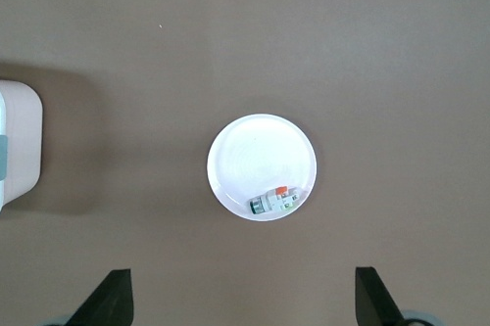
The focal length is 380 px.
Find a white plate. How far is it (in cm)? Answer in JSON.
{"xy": [261, 153], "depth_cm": 65.2}
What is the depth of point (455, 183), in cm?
65.4
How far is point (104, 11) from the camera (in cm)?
63.2
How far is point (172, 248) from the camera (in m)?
0.682
